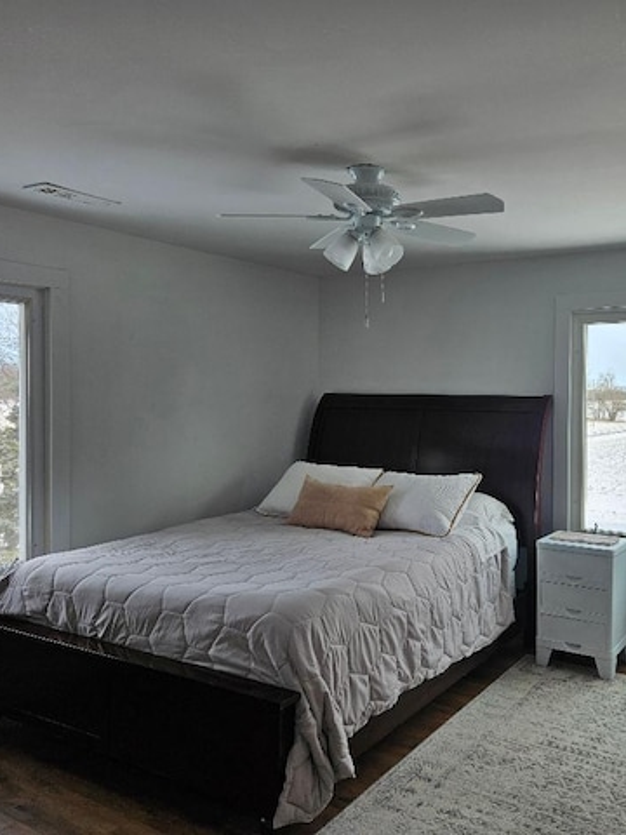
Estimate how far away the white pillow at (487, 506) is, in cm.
434.4
